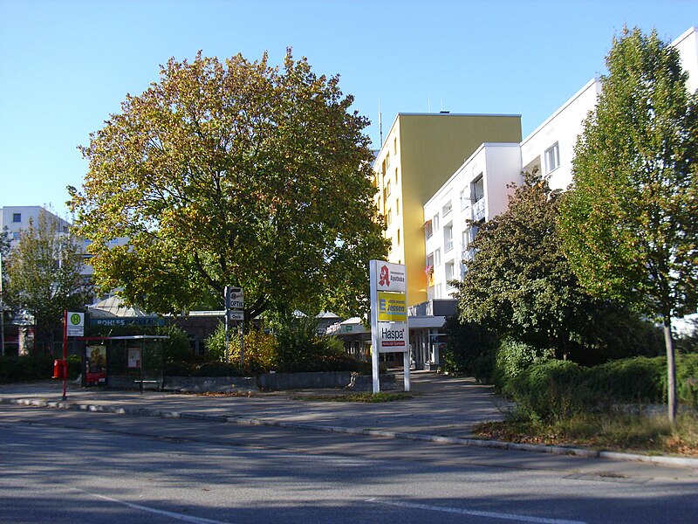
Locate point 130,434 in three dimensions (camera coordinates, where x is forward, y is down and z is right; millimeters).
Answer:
(14062, 3725, -4724)

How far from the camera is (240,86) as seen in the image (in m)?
23.3

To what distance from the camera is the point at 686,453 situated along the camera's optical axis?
9.88 meters

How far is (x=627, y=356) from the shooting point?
19828 millimetres

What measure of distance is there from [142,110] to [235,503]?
19.3 metres

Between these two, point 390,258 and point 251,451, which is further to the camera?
point 390,258

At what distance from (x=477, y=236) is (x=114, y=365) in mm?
15397

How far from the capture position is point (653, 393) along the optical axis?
44.3 ft

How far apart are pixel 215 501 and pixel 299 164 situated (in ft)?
55.4

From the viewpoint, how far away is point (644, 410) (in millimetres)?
11836

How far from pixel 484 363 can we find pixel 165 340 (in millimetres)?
14691

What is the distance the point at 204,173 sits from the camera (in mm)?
23688

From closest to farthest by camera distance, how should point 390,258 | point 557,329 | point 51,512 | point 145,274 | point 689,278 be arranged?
point 51,512
point 689,278
point 557,329
point 145,274
point 390,258

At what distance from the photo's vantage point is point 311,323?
2638 cm

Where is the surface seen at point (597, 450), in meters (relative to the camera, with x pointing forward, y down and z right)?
(10.46, 3.02, 3.99)

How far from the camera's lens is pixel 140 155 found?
23.4 m

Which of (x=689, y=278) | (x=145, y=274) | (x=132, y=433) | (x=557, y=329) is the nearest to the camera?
(x=689, y=278)

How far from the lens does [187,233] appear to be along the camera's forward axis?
73.5 ft

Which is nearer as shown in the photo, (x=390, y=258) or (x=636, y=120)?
(x=636, y=120)

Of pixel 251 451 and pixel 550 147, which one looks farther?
pixel 550 147

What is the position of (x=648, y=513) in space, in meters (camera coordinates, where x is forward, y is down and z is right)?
(6.89, 2.66, 3.18)

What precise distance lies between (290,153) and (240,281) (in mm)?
5261

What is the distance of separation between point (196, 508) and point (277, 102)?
18.5m
